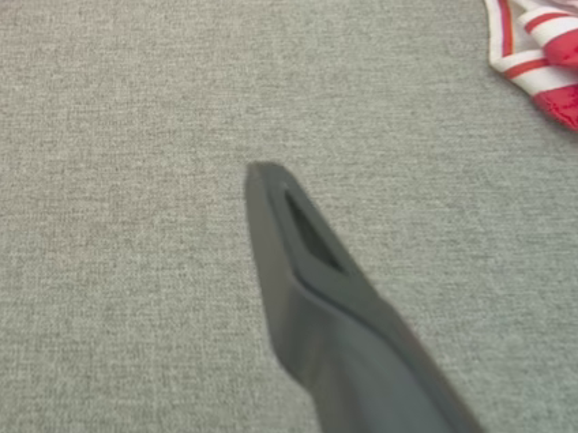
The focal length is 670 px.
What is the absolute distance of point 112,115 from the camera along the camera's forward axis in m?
0.23

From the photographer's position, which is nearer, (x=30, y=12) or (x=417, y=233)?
(x=417, y=233)

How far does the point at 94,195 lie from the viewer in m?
0.21

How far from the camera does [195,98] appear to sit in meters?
0.24

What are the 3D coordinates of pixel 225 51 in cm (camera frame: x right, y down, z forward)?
(-2.3, -6.2, 25.5)

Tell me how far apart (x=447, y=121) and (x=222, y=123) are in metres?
0.07

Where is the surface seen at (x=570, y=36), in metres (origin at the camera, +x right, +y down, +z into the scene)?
(0.089, -0.060, 0.248)

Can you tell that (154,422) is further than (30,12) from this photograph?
No

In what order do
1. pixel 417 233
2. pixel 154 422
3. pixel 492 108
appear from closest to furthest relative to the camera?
pixel 154 422
pixel 417 233
pixel 492 108

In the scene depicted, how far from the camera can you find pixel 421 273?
0.21 meters

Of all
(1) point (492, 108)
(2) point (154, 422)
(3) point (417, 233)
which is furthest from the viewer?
(1) point (492, 108)

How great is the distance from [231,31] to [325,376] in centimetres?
19.9

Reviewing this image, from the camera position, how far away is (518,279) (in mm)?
218

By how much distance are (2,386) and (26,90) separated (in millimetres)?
109

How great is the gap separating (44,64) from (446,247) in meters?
0.15

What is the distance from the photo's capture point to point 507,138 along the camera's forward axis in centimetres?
24.6

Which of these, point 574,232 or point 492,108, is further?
point 492,108

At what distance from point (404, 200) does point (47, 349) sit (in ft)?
0.38

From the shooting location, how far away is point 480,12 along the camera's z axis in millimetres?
284

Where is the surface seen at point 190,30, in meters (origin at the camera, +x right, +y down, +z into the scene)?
(-0.037, -0.072, 0.260)

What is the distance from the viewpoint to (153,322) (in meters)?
0.19

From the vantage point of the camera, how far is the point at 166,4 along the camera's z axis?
269 mm

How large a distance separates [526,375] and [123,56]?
0.530 feet
